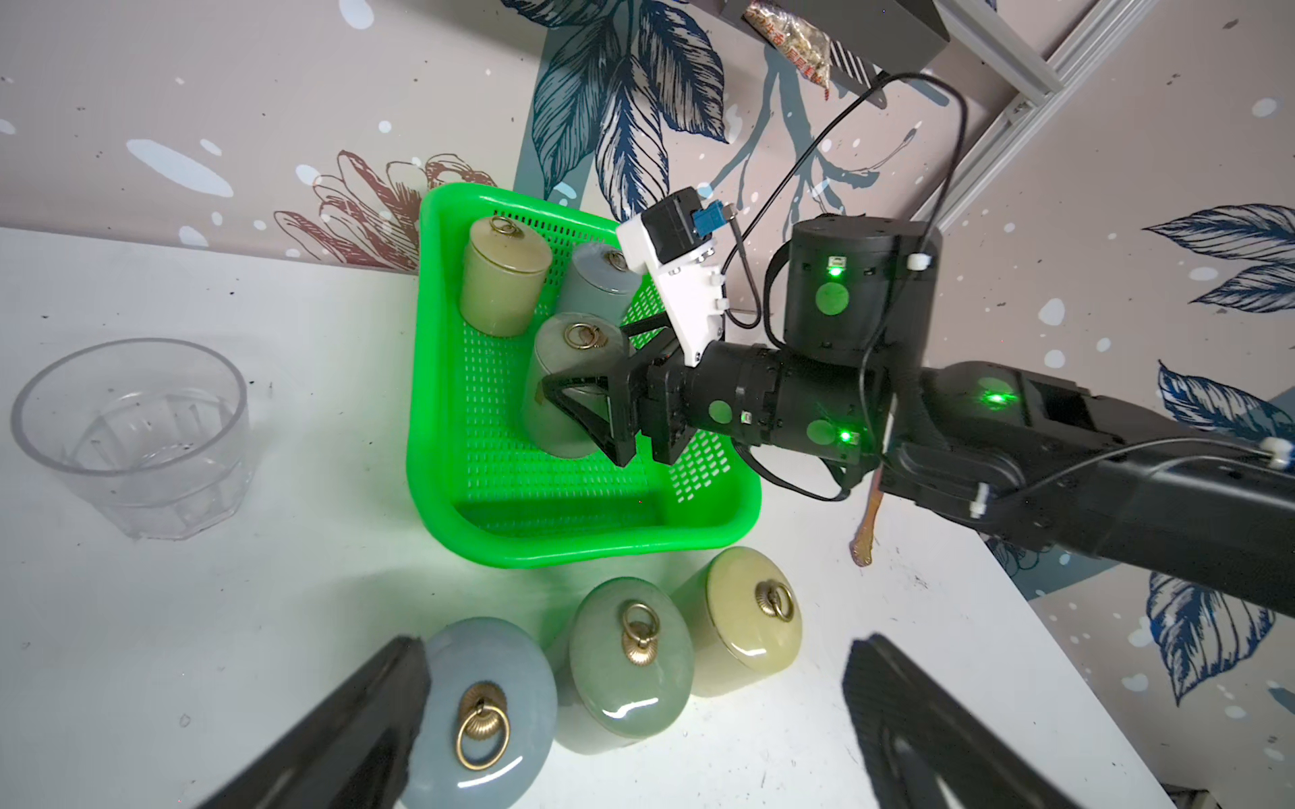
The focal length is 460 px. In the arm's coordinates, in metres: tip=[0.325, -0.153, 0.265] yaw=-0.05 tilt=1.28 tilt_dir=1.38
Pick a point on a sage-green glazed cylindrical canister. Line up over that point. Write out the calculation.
Sage-green glazed cylindrical canister: pixel (622, 650)
Going straight down, the gripper lands at: (491, 771)
Error right in the picture ≈ 0.060 m
Error up in the picture ≈ 0.054 m
Picture right, in the arm's axes = (cos(yaw), sin(yaw)) = (cos(-0.05), sin(-0.05)) = (0.999, -0.050)
Picture up, in the arm's axes = (-sin(yaw), cos(yaw)) = (0.050, 0.999)
Move = error right × picture right + error up × picture up = 0.060 × (0.999, -0.050) + 0.054 × (0.050, 0.999) = (0.063, 0.051) m
Goal = tip + move = (0.325, -0.153) + (0.063, 0.051) = (0.388, -0.102) m
Distance to move = √(0.063² + 0.051²) = 0.081 m
Already lined up (within 0.02 m)? 0.081 ≥ 0.02, so no
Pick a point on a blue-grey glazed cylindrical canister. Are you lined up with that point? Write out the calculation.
Blue-grey glazed cylindrical canister: pixel (483, 743)
Going straight down, the gripper lands at: (491, 771)
Error right in the picture ≈ -0.005 m
Error up in the picture ≈ 0.010 m
Picture right, in the arm's axes = (cos(yaw), sin(yaw)) = (cos(-0.05), sin(-0.05)) = (0.999, -0.050)
Picture up, in the arm's axes = (-sin(yaw), cos(yaw)) = (0.050, 0.999)
Move = error right × picture right + error up × picture up = -0.005 × (0.999, -0.050) + 0.010 × (0.050, 0.999) = (-0.004, 0.010) m
Goal = tip + move = (0.325, -0.153) + (-0.004, 0.010) = (0.321, -0.143) m
Distance to move = √((-0.004)² + 0.010²) = 0.011 m
Lined up (within 0.02 m)? 0.011 < 0.02, so yes
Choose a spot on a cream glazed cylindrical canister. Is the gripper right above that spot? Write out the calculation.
Cream glazed cylindrical canister: pixel (739, 608)
Going straight down, the gripper lands at: (491, 771)
Error right in the picture ≈ 0.144 m
Error up in the picture ≈ 0.088 m
Picture right, in the arm's axes = (cos(yaw), sin(yaw)) = (cos(-0.05), sin(-0.05)) = (0.999, -0.050)
Picture up, in the arm's axes = (-sin(yaw), cos(yaw)) = (0.050, 0.999)
Move = error right × picture right + error up × picture up = 0.144 × (0.999, -0.050) + 0.088 × (0.050, 0.999) = (0.148, 0.081) m
Goal = tip + move = (0.325, -0.153) + (0.148, 0.081) = (0.473, -0.072) m
Distance to move = √(0.148² + 0.081²) = 0.169 m
Lined up (within 0.02 m)? 0.169 ≥ 0.02, so no
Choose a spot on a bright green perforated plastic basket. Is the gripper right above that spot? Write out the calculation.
Bright green perforated plastic basket: pixel (514, 507)
Going straight down, the gripper lands at: (491, 771)
Error right in the picture ≈ -0.003 m
Error up in the picture ≈ 0.173 m
Picture right, in the arm's axes = (cos(yaw), sin(yaw)) = (cos(-0.05), sin(-0.05)) = (0.999, -0.050)
Picture up, in the arm's axes = (-sin(yaw), cos(yaw)) = (0.050, 0.999)
Move = error right × picture right + error up × picture up = -0.003 × (0.999, -0.050) + 0.173 × (0.050, 0.999) = (0.006, 0.173) m
Goal = tip + move = (0.325, -0.153) + (0.006, 0.173) = (0.331, 0.020) m
Distance to move = √(0.006² + 0.173²) = 0.173 m
Lined up (within 0.02 m)? 0.173 ≥ 0.02, so no
